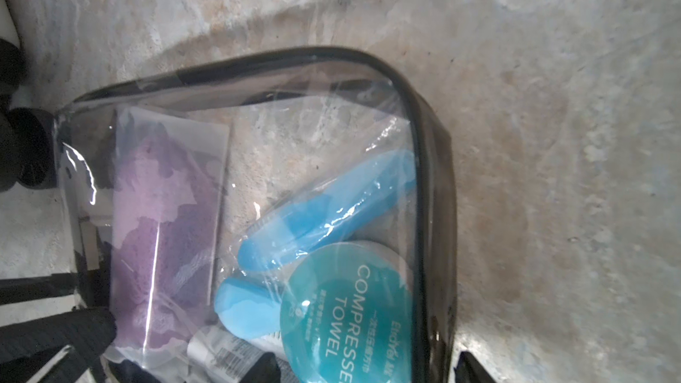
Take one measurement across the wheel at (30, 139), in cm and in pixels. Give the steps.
Actual span ≈ 5.5 cm
Edge pixels: (30, 108), (32, 188)
Span in the image = √((32 - 30)² + (188 - 108)²) = 80 px
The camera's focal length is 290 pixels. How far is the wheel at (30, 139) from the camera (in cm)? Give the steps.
Distance = focal length · actual span / span in the image = 290 · 5.5 / 80 = 19.9 cm
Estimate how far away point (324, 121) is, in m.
0.130
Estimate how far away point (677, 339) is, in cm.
9.1
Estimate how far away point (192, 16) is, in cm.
15.4
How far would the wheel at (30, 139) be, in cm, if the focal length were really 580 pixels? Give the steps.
Distance = focal length · actual span / span in the image = 580 · 5.5 / 80 = 39.9 cm
